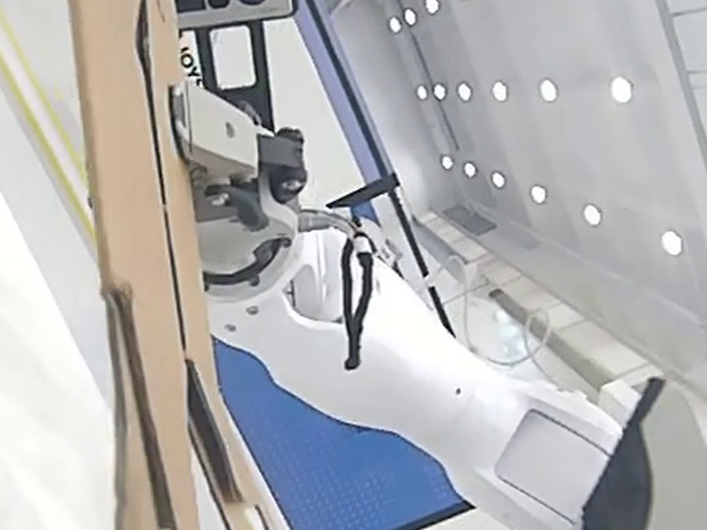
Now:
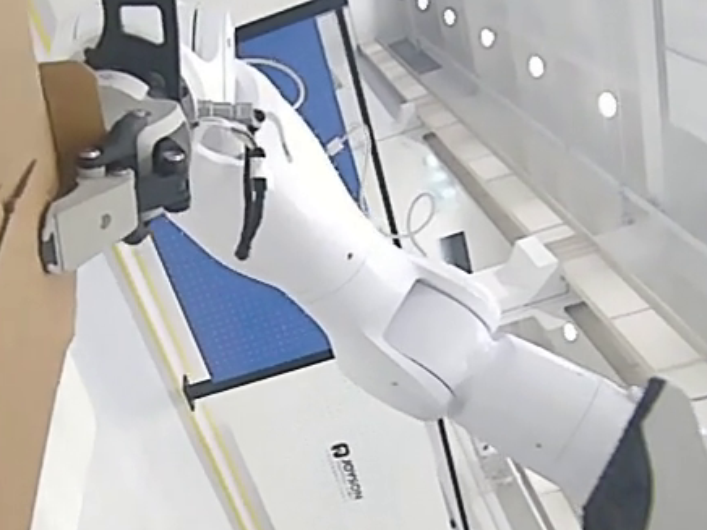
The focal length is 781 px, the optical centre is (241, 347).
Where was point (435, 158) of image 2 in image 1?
[504, 313]
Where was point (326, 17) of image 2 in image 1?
[380, 198]
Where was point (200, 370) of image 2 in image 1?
out of view
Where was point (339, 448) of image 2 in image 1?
out of view
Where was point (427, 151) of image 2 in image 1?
[495, 307]
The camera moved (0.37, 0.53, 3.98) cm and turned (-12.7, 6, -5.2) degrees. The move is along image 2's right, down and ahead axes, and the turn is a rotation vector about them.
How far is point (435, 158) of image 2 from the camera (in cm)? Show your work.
In image 1: (504, 313)
Lens distortion: small
With the camera's turn undone = (504, 313) rotated by (12.7, -6, 5.2) degrees = (432, 160)
Shift in x = 432 - 435 = -3 px, too small to triangulate
Depth by eye ~ 647.1 cm
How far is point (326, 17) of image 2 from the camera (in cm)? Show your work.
In image 1: (380, 198)
Lens distortion: small
With the camera's turn undone = (380, 198) rotated by (12.7, -6, 5.2) degrees = (325, 22)
Shift in y = 22 - 17 = 5 px, too small to triangulate
Depth by eye ~ 285.4 cm
